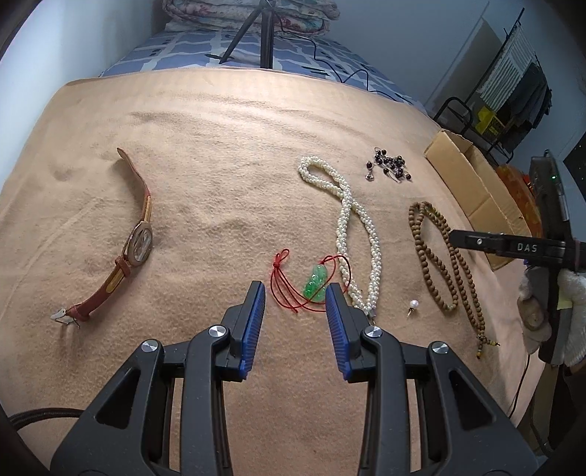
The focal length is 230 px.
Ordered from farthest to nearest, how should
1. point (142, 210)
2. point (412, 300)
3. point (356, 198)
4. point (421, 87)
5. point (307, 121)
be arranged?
point (421, 87) → point (307, 121) → point (356, 198) → point (412, 300) → point (142, 210)

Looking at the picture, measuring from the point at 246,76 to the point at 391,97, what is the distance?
45.5cm

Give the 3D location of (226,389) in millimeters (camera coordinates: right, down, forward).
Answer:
(-41, 94, 114)

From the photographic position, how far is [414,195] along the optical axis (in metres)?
0.269

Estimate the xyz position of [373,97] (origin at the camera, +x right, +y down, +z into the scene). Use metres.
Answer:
(0.186, -0.324, 0.432)

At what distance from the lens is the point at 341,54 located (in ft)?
2.623

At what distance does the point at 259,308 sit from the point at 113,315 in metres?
0.107

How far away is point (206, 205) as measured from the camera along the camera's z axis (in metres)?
0.177

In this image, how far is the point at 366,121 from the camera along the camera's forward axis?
0.343m

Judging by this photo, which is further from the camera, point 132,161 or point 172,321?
point 132,161

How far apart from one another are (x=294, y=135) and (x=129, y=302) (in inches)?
9.57

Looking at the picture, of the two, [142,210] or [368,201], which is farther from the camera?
[368,201]

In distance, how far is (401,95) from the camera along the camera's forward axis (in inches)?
25.12

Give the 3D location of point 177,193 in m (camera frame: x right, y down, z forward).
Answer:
(-0.098, -0.037, 0.173)

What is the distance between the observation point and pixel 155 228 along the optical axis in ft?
0.502

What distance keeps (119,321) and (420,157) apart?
45.6cm

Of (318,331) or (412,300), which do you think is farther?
(412,300)

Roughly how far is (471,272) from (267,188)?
0.277m

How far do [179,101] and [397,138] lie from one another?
361 mm

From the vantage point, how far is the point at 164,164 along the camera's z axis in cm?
18.4

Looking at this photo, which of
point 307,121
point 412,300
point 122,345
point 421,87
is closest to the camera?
point 122,345

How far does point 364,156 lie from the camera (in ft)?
0.913

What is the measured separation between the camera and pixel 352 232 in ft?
0.670
